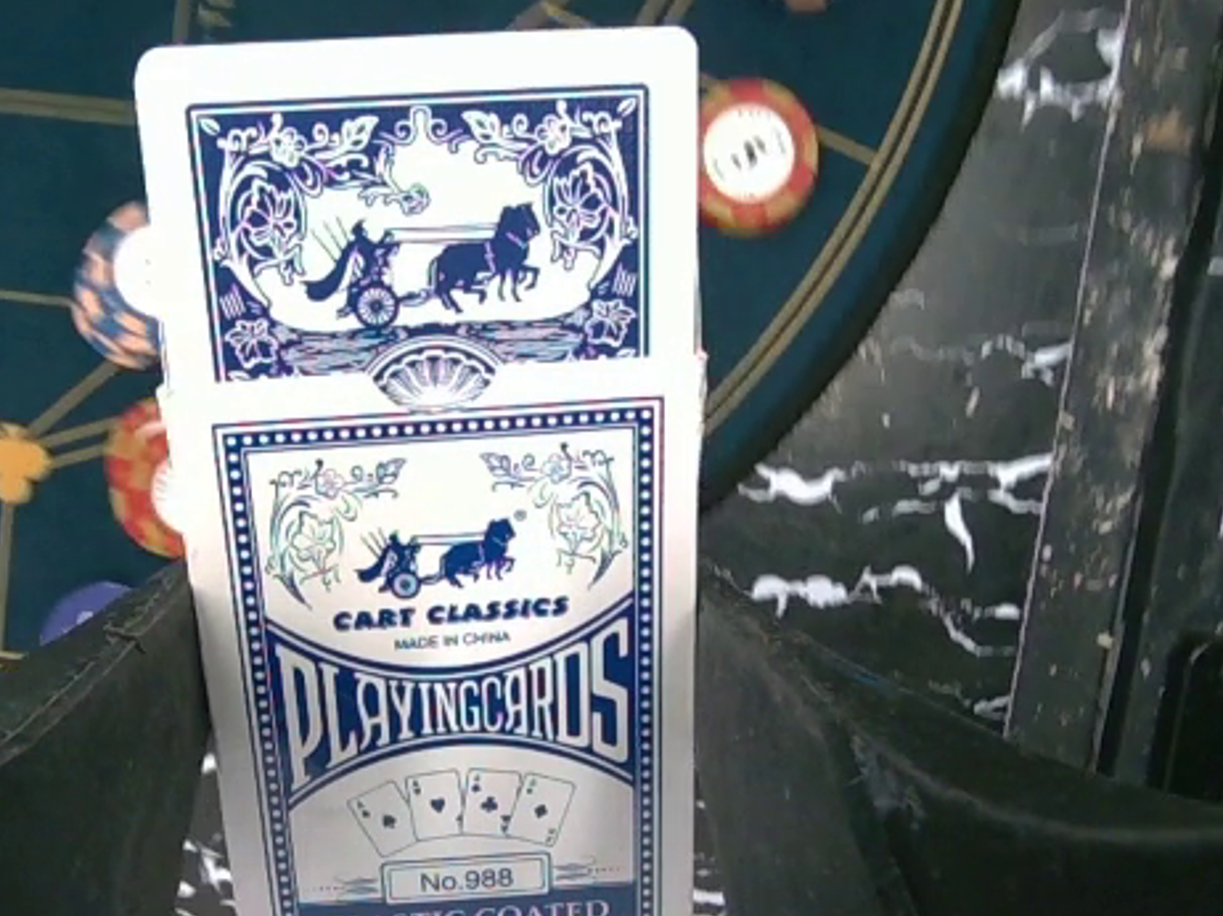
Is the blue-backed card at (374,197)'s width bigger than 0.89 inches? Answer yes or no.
yes
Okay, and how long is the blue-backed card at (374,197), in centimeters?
6.1 centimeters
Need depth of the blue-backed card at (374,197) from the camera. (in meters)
0.117 meters
